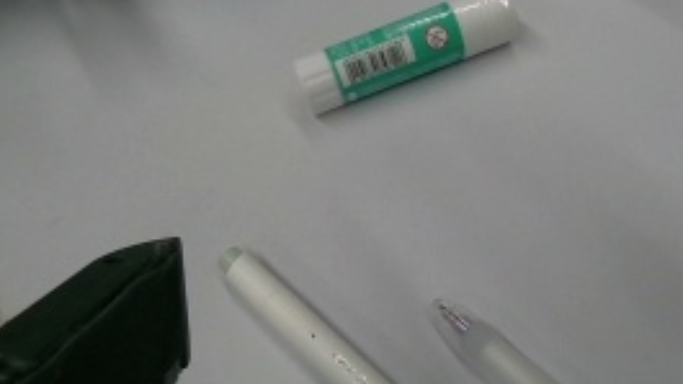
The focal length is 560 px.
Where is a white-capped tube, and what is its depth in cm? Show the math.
Position in the image: (444, 34)
Edges: (304, 87), (512, 8)
Span in pixels = sqrt((512 - 304)**2 + (87 - 8)**2) = 222 px
Actual span ~ 9.4 cm
Distance from the camera = focal length * actual span / span in pixels = 560 * 9.4 / 222 = 23.7 cm
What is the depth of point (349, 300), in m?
0.200
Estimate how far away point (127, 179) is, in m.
0.250
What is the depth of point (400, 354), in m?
0.186
